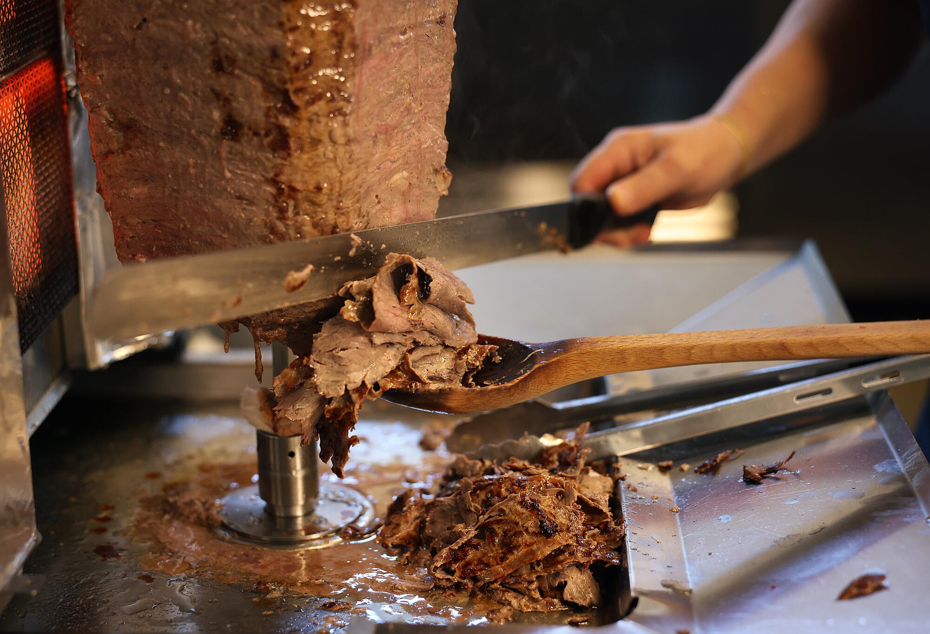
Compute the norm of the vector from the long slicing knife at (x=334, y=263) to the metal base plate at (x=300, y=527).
approx. 0.242m

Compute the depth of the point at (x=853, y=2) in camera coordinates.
approx. 1.332m

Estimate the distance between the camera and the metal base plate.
approx. 0.965m

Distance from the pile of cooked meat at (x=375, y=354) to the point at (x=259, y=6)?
approx. 0.243m

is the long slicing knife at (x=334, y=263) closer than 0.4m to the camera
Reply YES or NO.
NO

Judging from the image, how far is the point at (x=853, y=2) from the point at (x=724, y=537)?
approx. 0.709m

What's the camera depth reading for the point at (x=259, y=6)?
approx. 0.786m

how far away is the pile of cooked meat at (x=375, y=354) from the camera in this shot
approx. 0.847m

